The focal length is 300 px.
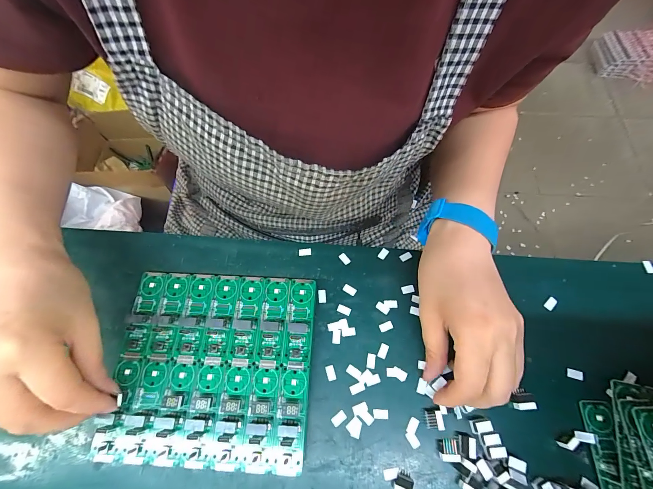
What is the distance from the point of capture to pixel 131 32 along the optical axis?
17.3cm

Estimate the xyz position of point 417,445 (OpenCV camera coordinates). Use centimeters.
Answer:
(6.9, 15.1, 22.4)

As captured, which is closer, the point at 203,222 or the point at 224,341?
the point at 224,341

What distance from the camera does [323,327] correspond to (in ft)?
0.847

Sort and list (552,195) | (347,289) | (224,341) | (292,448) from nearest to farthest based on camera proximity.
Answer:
(292,448)
(224,341)
(347,289)
(552,195)

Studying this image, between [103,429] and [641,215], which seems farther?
[641,215]

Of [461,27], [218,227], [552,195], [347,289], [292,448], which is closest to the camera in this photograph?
[461,27]

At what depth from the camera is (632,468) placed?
0.198 meters

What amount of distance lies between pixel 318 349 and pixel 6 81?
1.224ft

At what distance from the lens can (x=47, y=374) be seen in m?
0.168

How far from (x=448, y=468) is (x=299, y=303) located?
16.3 cm

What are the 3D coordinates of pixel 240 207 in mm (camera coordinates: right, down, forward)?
(-101, -44, 349)

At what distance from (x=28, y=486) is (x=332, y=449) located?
0.735 feet

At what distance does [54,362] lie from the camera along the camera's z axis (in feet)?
0.565

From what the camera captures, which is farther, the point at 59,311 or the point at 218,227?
the point at 218,227

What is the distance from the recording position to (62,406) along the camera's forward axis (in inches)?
6.98

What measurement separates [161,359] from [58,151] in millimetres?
219

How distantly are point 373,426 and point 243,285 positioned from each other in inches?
6.02

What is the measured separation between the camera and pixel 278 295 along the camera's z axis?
0.253 meters

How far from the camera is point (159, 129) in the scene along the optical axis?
23.3 centimetres

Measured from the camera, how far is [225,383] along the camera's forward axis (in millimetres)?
228

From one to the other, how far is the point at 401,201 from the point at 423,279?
0.541 feet

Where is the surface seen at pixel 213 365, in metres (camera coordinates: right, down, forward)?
(-0.088, 0.094, 0.233)
